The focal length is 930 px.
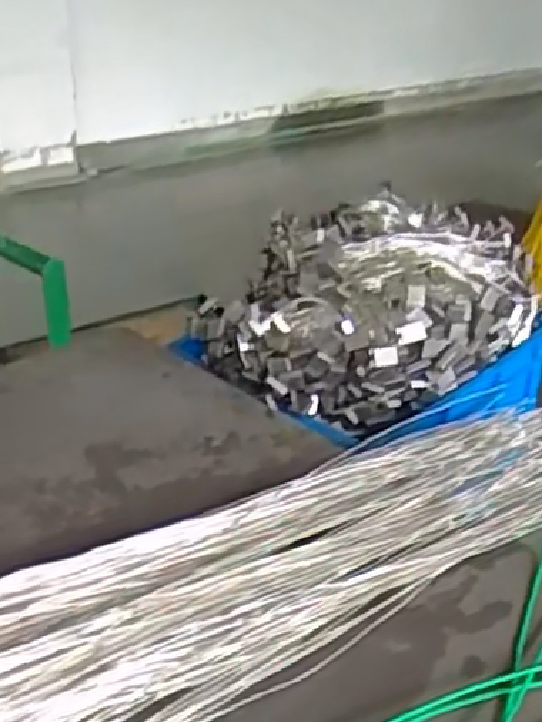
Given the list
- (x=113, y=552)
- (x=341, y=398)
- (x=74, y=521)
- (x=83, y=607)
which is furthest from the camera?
(x=341, y=398)

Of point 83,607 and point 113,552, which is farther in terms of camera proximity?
point 113,552

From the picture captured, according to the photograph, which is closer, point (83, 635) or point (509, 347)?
point (83, 635)

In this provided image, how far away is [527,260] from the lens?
1.484 m

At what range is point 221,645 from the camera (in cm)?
77.6

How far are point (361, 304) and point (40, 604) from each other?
0.708 metres

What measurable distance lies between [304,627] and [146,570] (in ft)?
0.556

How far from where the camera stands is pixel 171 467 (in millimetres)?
1129

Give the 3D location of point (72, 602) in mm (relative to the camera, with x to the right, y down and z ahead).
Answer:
(-178, 217, 836)

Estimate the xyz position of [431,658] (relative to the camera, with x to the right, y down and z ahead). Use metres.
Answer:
(0.149, 0.277, 0.844)

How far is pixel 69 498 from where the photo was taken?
104.7 cm

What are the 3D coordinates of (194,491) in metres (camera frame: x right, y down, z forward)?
(-0.089, 0.152, 1.085)

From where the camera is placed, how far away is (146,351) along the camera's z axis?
1.410m

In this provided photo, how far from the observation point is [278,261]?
4.993 feet

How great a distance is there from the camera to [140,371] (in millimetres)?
1351

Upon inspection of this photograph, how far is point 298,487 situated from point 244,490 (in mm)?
73

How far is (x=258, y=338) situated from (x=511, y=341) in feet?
1.426

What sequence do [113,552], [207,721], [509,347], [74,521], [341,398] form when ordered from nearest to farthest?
1. [207,721]
2. [113,552]
3. [74,521]
4. [341,398]
5. [509,347]

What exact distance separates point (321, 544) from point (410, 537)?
0.107 metres

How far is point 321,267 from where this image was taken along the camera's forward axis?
1392 mm

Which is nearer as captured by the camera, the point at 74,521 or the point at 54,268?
the point at 74,521

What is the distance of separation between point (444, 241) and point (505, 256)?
12.3 centimetres

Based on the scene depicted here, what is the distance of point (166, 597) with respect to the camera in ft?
2.680
